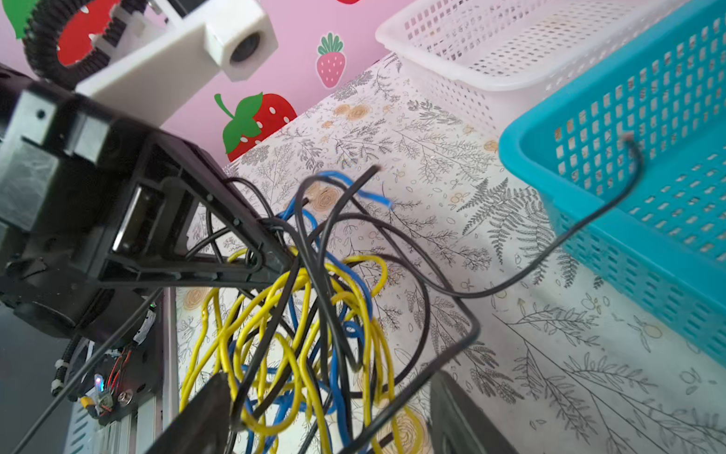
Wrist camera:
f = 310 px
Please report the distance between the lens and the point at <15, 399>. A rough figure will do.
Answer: About 37cm from the camera.
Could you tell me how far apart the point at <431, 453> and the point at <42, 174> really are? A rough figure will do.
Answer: 25cm or so.
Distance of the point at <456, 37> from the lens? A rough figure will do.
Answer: 46cm or so.
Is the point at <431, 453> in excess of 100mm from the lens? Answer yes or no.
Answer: Yes
